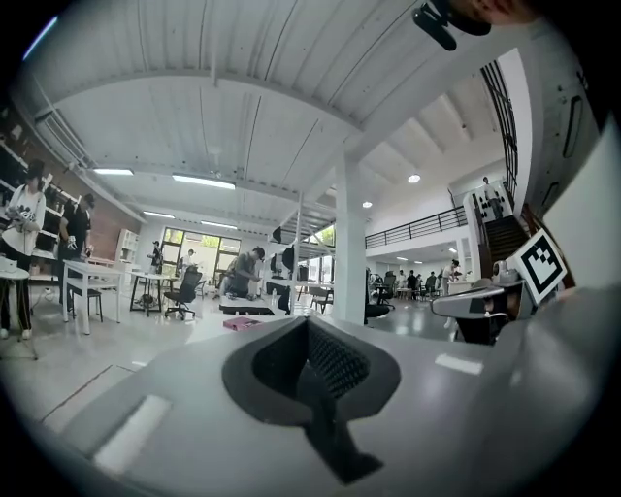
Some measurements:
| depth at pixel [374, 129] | 1.27 m |
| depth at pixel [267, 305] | 2.02 m |
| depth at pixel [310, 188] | 2.58 m |
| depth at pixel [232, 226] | 4.41 m |
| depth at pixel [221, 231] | 4.45 m |
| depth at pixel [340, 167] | 1.72 m |
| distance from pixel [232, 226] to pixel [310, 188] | 3.10 m |
